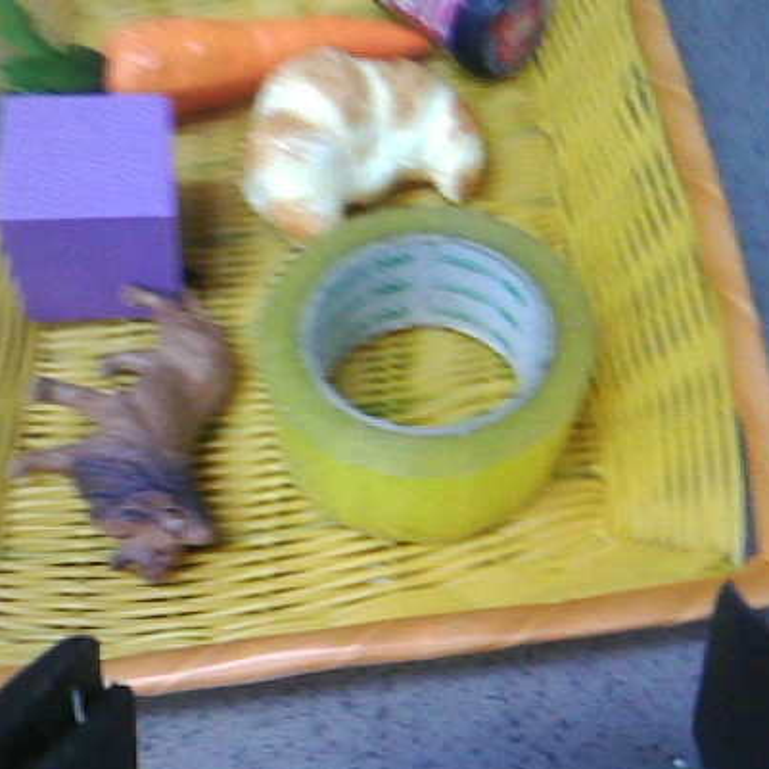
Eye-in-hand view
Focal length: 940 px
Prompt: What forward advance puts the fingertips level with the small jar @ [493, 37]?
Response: around 34.4 centimetres

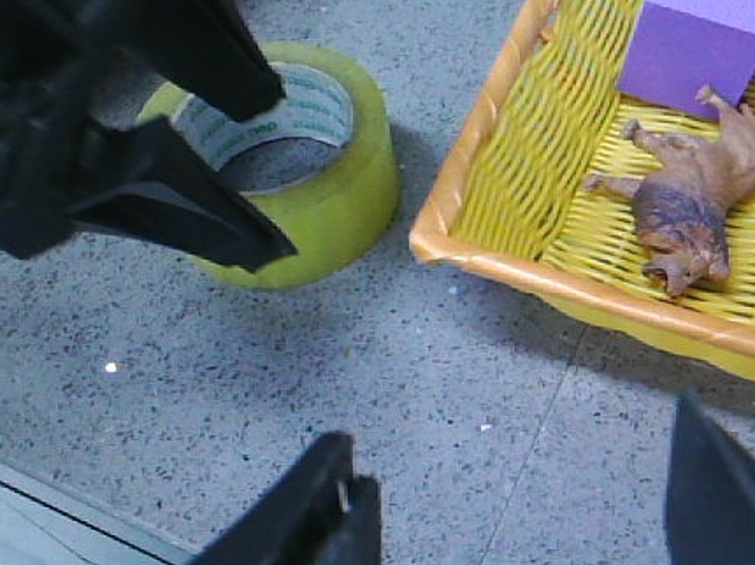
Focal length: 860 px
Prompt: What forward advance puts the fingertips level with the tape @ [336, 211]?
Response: around 25.2 centimetres

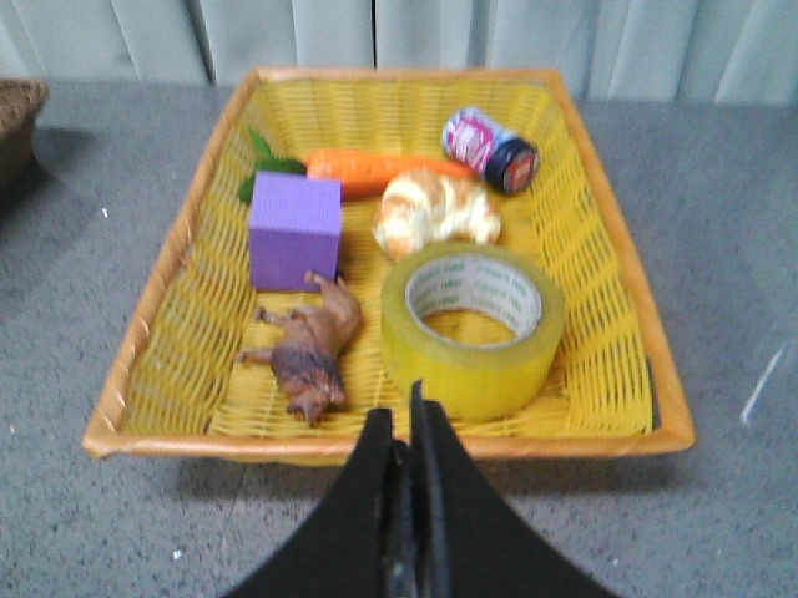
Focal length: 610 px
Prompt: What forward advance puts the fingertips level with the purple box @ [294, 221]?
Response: around 29.8 centimetres

